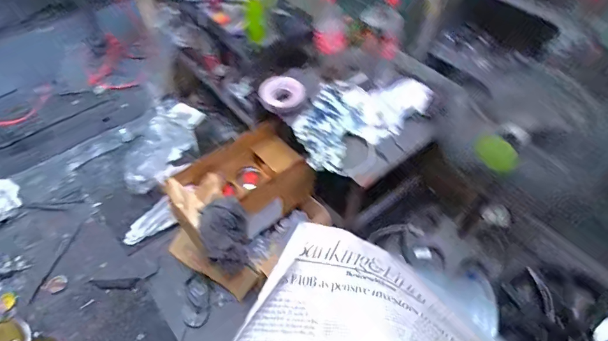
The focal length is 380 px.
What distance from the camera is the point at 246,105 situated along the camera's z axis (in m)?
1.407

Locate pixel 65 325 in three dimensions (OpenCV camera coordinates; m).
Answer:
(-0.822, 0.536, 1.327)

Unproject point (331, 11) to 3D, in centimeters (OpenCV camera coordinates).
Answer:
(9.4, -53.9, 130.4)

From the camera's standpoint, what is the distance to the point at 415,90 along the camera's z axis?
1.200 meters

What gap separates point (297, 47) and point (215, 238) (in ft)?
2.396

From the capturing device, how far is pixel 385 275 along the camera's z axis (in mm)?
476

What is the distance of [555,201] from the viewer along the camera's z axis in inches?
51.03

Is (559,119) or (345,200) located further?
(345,200)

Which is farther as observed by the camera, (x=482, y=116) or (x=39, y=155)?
(x=39, y=155)

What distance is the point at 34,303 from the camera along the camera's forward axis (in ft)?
4.467

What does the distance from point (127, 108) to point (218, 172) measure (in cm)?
97.1

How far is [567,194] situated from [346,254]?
112.6cm

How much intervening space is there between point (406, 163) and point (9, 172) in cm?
180.0

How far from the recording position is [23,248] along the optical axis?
4.750 feet

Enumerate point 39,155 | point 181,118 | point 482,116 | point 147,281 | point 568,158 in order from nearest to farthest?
point 482,116 → point 568,158 → point 147,281 → point 181,118 → point 39,155

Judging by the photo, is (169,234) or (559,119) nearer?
(559,119)

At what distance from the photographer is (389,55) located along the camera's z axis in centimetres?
131.6

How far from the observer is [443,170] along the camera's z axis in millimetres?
1418

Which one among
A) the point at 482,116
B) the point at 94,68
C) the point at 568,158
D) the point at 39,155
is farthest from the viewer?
the point at 94,68

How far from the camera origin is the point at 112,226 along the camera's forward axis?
5.107ft

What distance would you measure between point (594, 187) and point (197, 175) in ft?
4.197

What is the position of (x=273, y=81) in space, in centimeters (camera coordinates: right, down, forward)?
(-9.9, -28.7, 123.3)

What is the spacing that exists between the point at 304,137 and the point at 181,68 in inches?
36.32
